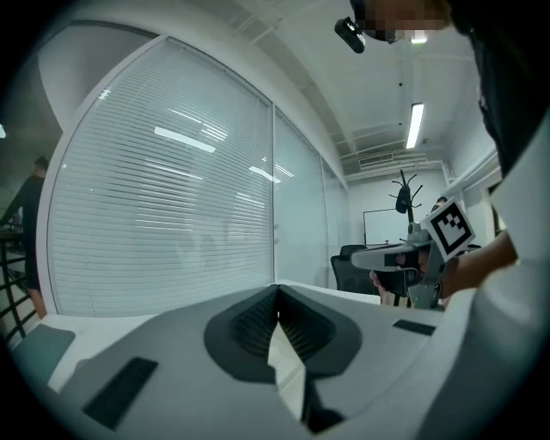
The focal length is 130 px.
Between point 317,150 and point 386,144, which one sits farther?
point 386,144

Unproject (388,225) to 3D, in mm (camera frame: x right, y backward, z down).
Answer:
(2780, -2585, 127)

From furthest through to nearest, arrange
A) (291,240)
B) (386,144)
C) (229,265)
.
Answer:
1. (386,144)
2. (291,240)
3. (229,265)

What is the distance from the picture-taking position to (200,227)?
0.505 metres

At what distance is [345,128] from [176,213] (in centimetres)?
322.3

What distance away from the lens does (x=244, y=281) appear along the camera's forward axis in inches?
25.20

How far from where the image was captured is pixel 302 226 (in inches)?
45.15

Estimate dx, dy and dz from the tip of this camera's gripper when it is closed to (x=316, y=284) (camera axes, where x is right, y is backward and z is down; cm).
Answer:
(45.0, -118.7, 64.4)

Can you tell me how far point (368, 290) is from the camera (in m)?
1.033

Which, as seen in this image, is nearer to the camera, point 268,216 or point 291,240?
point 268,216

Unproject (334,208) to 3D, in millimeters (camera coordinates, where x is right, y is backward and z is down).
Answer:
(1009, -2060, -203)

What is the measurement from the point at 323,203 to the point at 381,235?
233.1 cm

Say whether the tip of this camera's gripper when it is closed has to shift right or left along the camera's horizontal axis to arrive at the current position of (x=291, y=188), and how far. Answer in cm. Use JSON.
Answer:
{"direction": "right", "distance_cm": 13.6}

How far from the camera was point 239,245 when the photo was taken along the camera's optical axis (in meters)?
0.644

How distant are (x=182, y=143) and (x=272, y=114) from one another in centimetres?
89.3

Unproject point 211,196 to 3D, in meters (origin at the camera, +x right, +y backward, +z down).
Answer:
(-0.288, -0.554, -0.111)

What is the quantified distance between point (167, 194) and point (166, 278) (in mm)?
316

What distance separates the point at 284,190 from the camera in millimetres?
985

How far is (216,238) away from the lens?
55.4cm

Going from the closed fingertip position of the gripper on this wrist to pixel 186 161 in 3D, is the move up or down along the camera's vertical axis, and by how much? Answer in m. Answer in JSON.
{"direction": "up", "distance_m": 0.306}

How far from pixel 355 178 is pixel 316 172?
90.17 inches

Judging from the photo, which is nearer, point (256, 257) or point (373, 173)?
point (256, 257)

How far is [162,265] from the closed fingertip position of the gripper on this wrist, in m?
0.506

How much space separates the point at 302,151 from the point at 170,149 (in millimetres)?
1297

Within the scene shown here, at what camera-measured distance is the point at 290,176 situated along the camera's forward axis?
3.516 feet

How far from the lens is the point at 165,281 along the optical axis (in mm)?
369

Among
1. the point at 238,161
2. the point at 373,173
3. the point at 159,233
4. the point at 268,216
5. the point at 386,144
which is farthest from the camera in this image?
the point at 373,173
